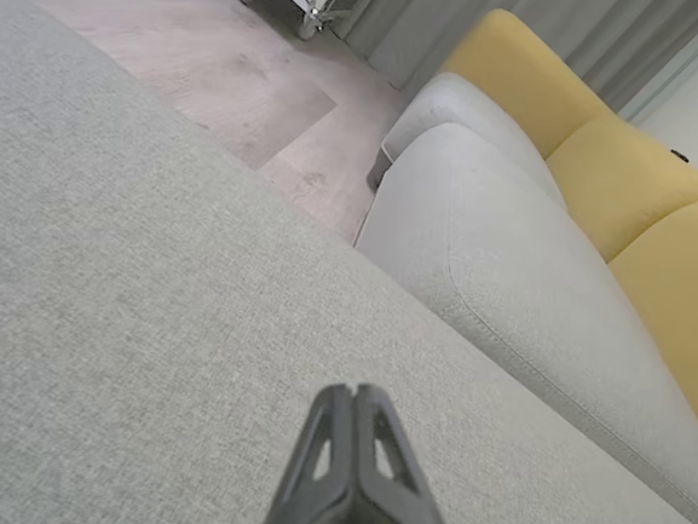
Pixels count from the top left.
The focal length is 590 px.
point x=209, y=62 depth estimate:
5.6 ft
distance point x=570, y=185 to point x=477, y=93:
1.7 ft
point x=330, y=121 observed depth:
6.9 ft
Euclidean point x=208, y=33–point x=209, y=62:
0.8 ft
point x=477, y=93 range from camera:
8.0 ft
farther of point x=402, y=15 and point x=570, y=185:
Point x=402, y=15
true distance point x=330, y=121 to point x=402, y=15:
5.5 ft
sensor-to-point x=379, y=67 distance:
11.8 ft
